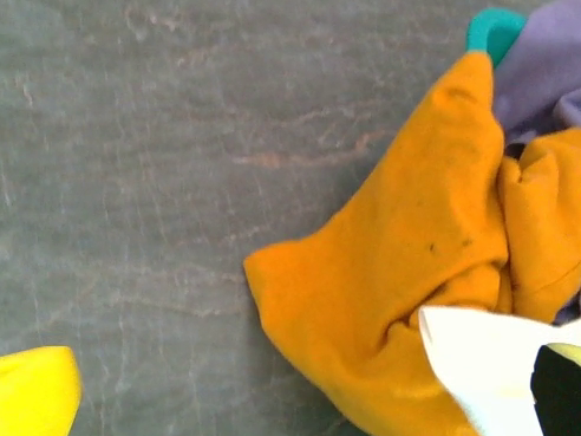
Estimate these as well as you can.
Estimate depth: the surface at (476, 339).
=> 0.161m
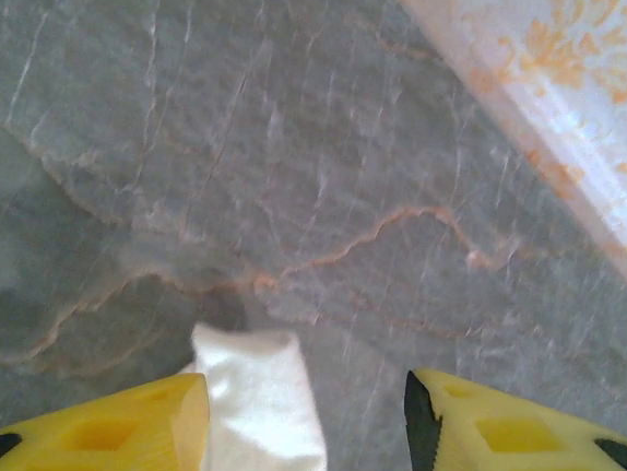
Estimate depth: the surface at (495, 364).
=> 0.194m
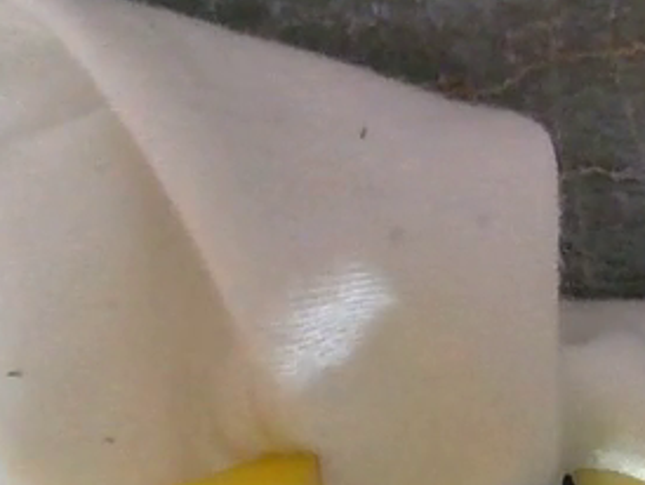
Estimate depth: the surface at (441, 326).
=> 0.092m
